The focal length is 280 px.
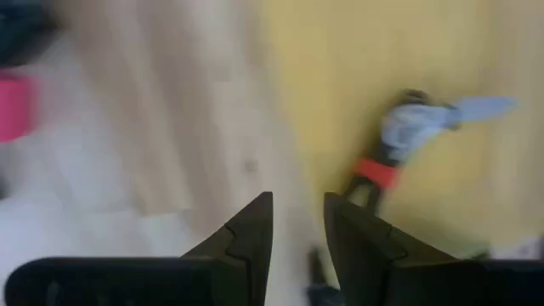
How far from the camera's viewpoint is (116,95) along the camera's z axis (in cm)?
19.5

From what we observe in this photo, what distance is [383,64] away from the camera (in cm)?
20.8

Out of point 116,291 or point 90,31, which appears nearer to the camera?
point 116,291

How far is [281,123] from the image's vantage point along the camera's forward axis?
0.710 ft

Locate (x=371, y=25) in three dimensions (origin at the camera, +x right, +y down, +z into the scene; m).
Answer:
(0.071, -0.093, 0.197)

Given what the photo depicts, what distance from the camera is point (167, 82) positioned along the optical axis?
0.196 meters

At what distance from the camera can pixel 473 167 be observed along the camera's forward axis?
0.822 feet

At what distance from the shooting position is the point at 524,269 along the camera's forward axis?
0.115ft

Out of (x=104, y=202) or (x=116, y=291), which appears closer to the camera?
(x=116, y=291)

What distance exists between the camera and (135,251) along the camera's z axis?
0.243 meters

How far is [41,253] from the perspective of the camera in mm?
233

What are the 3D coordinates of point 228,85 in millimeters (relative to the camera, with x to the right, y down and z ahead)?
(-33, -51, 201)

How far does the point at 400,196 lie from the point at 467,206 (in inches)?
2.82

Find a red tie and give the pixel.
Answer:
(377, 172)

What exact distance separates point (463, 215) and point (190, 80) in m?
0.277

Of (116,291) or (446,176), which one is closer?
(116,291)

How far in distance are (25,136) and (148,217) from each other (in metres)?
0.105

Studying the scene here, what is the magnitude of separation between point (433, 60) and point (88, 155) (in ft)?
0.898
